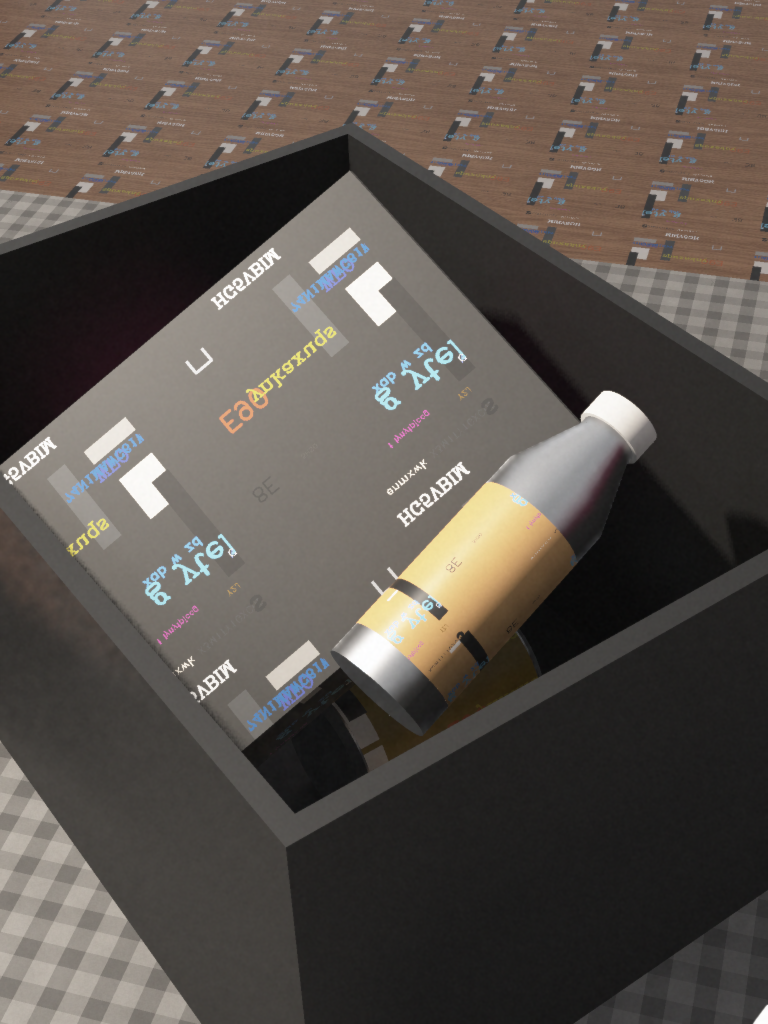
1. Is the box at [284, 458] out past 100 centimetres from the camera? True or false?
false
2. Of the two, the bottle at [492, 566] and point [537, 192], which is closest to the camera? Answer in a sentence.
The nearer to the camera, of the bottle at [492, 566] and point [537, 192], is the bottle at [492, 566].
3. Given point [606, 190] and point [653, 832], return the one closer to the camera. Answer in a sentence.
Looking at point [606, 190] and point [653, 832], what sits nearer the lens is point [653, 832].
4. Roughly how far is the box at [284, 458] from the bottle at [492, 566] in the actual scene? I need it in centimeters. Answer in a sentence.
Going straight from the box at [284, 458] to the bottle at [492, 566] covers 12.4 centimetres.
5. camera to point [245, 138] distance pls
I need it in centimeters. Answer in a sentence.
The z-distance from the camera to point [245, 138] is 280.1 centimetres.
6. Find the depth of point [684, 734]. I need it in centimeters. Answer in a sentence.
Along the camera's viewing axis, point [684, 734] is 62.0 centimetres out.
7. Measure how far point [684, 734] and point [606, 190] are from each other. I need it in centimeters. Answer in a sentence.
The straight-line distance between point [684, 734] and point [606, 190] is 210.7 centimetres.
